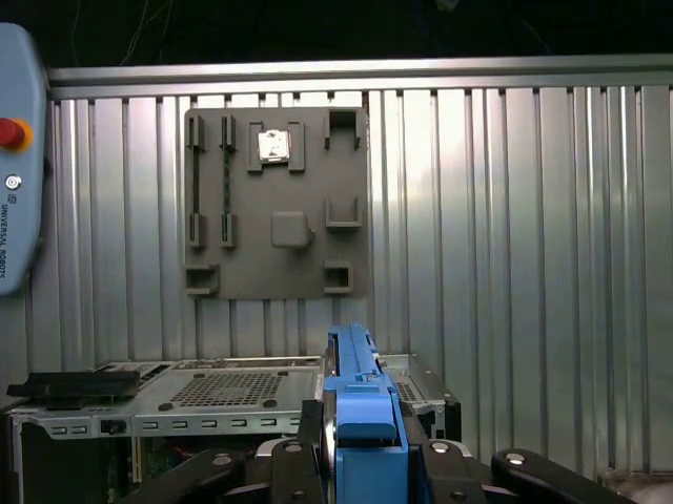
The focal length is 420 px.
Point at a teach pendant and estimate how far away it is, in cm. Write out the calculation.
Location: (17, 159)
Edge pixels: (23, 28), (23, 280)
Size in pixels = 280 - 28 = 252 px
Actual size ≈ 27.4 cm
Depth = focal length · actual size / size in pixels = 420 · 27.4 / 252 = 45.7 cm
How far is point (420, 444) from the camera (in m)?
0.113
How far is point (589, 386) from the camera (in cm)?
48.1
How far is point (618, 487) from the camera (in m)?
0.474
